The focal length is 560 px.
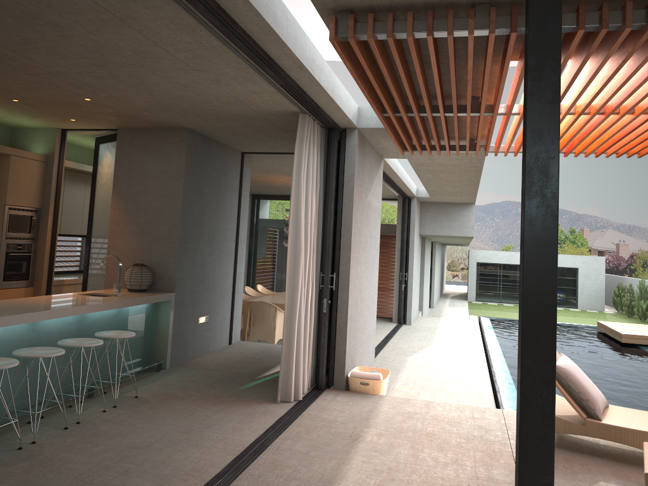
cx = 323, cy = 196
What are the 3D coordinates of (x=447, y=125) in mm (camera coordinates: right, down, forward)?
(1294, -737, 5848)

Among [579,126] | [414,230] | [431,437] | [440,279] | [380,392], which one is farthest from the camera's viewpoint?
[440,279]

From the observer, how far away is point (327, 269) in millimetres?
6220

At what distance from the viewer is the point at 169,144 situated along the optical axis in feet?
23.1

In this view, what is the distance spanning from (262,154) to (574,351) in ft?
25.4

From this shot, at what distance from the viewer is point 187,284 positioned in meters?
7.13

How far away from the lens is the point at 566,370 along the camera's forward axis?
483 cm

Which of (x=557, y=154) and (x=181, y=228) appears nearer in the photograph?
(x=557, y=154)

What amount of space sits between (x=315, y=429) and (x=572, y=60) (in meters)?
3.58

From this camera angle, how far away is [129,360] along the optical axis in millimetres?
6218

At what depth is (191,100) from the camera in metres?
5.61

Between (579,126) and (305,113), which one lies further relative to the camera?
(305,113)

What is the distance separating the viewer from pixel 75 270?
9.24 meters

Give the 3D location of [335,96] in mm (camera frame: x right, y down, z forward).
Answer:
(106, -951, 5341)

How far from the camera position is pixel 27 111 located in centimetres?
653

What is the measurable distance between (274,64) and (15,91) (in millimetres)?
3061

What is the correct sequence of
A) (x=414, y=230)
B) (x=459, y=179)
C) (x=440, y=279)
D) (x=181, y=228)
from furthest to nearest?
(x=440, y=279), (x=414, y=230), (x=459, y=179), (x=181, y=228)

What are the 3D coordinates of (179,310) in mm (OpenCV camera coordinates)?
(-1795, 1419, 6942)

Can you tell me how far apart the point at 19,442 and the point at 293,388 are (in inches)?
95.8

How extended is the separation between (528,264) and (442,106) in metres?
2.67

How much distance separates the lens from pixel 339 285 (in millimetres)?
6343

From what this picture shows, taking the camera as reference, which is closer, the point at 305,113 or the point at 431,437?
the point at 431,437

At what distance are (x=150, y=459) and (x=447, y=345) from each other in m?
8.36
